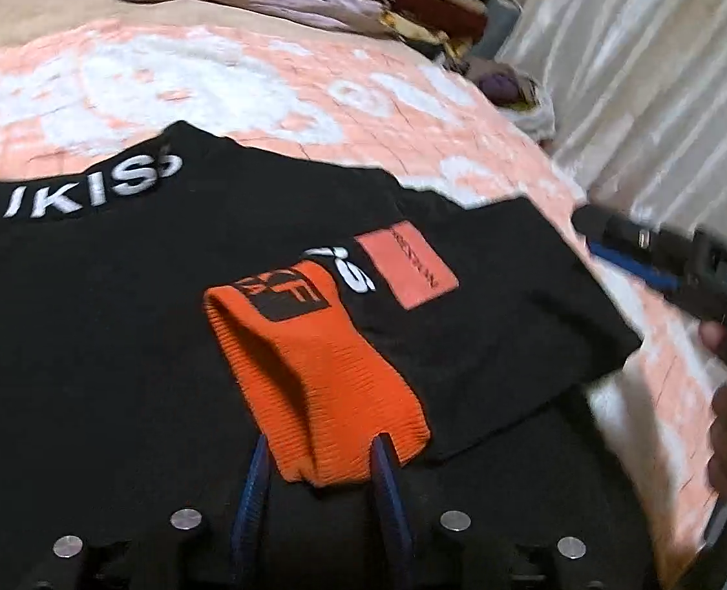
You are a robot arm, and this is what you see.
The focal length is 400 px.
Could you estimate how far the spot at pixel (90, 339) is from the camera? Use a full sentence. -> In this image, the depth of the spot at pixel (90, 339) is roughly 4.3 inches.
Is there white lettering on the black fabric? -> Yes, there is.
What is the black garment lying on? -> It is lying on a pink and white patterned cloth, which looks like a bed cover.
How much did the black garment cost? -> The photo doesn't show what the black garment cost.
